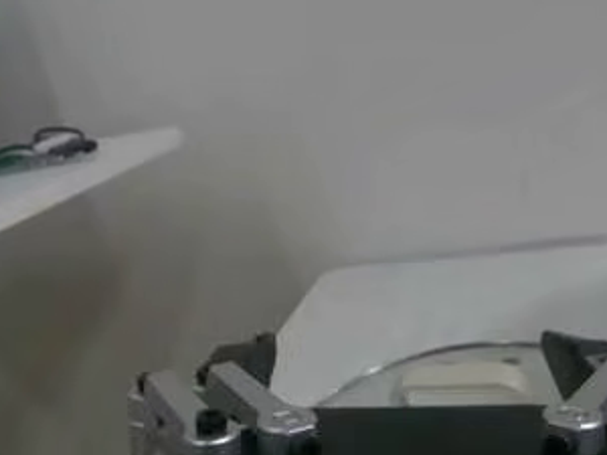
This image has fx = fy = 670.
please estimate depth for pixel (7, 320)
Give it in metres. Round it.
1.04
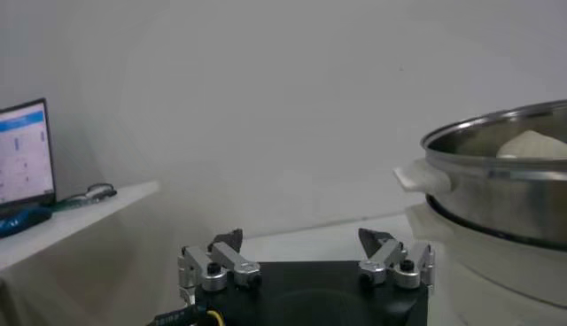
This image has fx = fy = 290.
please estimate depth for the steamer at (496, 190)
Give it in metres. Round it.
0.24
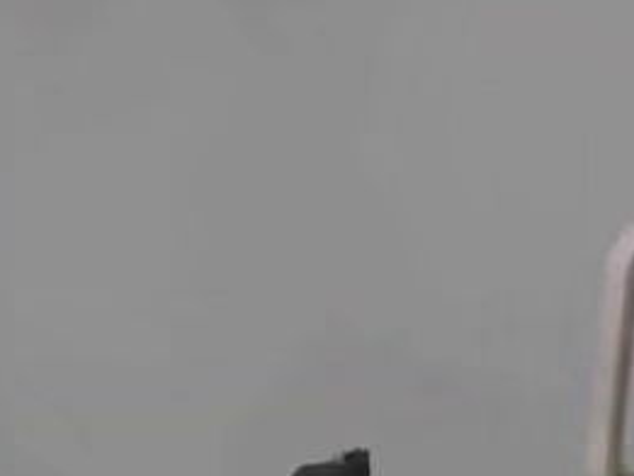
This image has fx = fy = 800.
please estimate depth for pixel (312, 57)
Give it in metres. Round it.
0.56
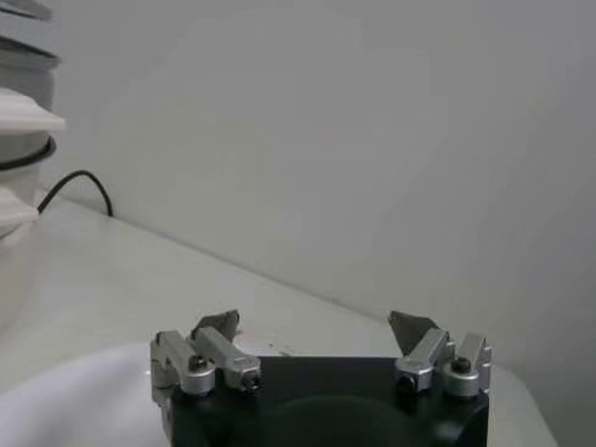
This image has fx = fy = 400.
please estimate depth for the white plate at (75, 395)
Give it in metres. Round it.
0.27
